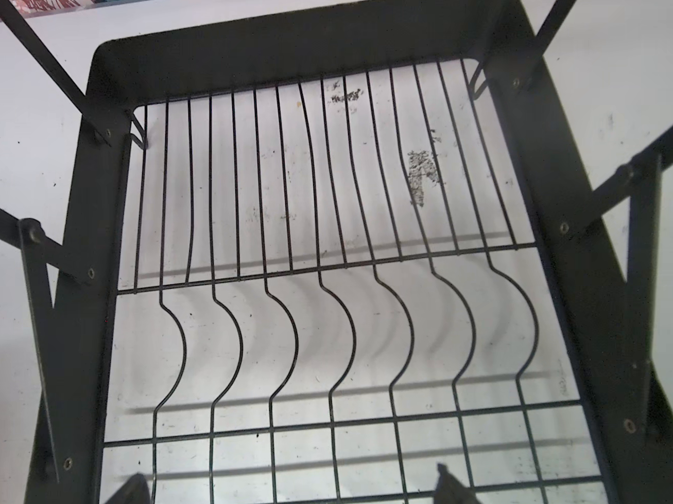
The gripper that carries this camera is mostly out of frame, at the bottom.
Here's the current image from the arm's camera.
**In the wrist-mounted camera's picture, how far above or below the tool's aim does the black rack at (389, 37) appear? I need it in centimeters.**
12.9 up

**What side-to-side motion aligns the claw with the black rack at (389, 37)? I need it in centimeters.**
7.2 to the right

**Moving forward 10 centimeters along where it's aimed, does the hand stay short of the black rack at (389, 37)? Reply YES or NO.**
YES

